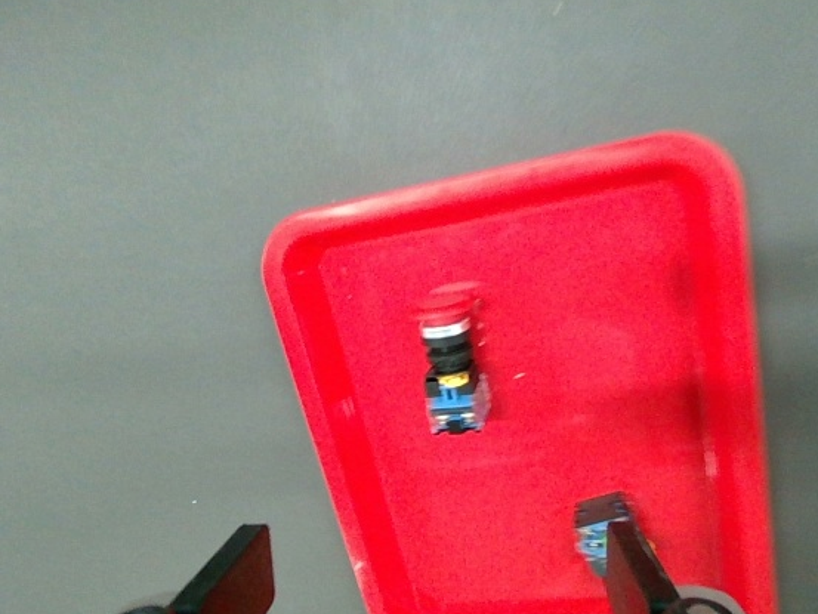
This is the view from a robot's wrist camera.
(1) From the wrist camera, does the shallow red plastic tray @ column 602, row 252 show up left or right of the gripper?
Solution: right
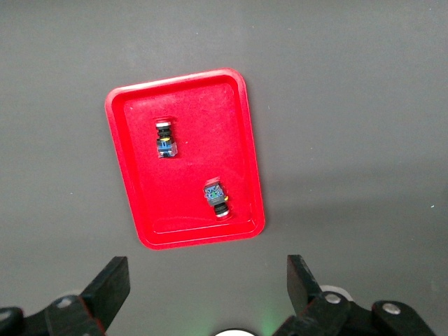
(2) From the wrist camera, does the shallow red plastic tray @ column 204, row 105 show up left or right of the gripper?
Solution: left
